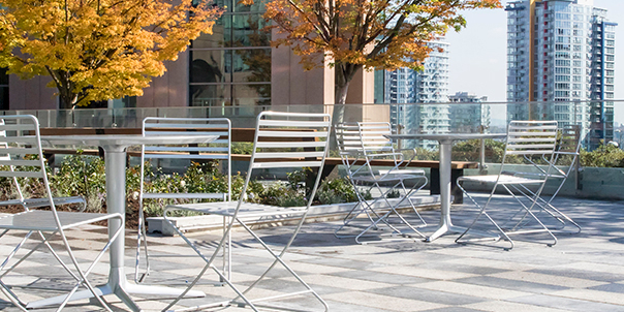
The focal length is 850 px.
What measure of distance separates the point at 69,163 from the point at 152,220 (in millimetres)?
3626

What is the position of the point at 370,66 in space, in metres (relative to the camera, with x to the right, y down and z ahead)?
(1.24, -1.89, 17.98)

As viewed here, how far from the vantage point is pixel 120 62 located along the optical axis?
2144 centimetres

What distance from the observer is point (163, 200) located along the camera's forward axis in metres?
9.51

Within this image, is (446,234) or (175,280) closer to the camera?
(175,280)

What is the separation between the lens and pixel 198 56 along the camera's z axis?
30593mm

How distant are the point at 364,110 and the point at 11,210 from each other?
698cm

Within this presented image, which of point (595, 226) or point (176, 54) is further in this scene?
point (176, 54)

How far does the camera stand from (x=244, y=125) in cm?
1674

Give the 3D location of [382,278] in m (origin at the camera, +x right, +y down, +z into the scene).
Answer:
(0.50, 0.86, 5.94)

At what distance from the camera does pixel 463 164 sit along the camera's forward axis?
1156 centimetres

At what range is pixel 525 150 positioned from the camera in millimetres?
8018

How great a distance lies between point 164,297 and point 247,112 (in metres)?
12.8

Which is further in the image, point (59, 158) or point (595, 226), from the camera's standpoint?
point (59, 158)

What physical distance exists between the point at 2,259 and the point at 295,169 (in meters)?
6.69

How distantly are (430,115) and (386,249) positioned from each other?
26.2ft

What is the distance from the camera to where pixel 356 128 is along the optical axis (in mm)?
9994

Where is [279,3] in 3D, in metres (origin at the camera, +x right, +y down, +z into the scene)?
(-0.68, -3.19, 17.89)

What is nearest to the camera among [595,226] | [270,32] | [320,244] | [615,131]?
[320,244]

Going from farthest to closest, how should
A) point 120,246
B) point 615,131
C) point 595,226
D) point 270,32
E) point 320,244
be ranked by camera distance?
point 270,32 > point 615,131 > point 595,226 > point 320,244 > point 120,246

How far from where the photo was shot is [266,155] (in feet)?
14.8

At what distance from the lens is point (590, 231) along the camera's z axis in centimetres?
894

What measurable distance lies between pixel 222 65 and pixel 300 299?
2554 cm
